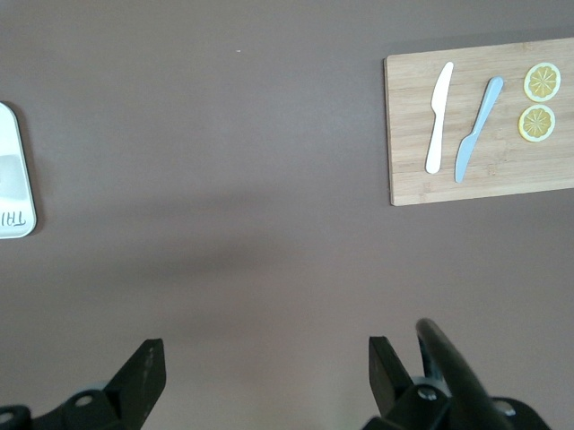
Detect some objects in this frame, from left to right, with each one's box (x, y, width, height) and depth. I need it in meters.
wooden cutting board: [385, 38, 189, 167], 0.571 m
white knife: [425, 62, 29, 112], 0.547 m
light blue knife: [455, 76, 49, 107], 0.543 m
lemon slice: [518, 105, 37, 37], 0.560 m
lemon slice: [524, 63, 37, 39], 0.548 m

